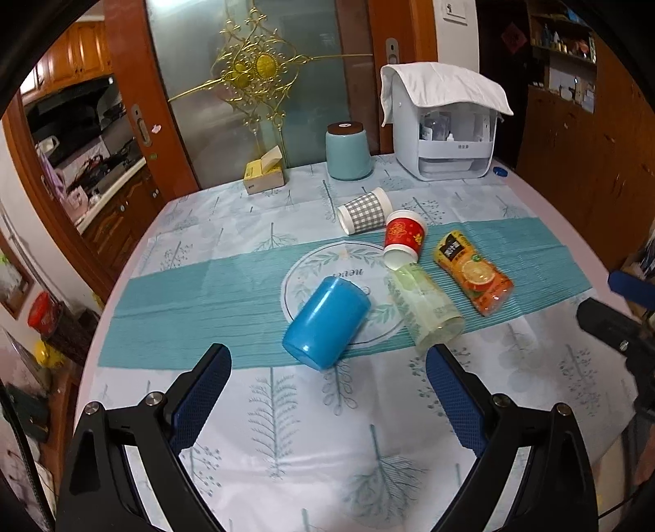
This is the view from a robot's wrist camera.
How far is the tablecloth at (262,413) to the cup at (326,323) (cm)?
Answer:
14 cm
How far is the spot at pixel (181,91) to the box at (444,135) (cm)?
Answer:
72 cm
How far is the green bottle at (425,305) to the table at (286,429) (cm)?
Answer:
21 cm
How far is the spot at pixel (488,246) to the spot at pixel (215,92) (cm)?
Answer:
79 cm
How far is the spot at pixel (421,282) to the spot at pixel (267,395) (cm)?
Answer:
23 cm
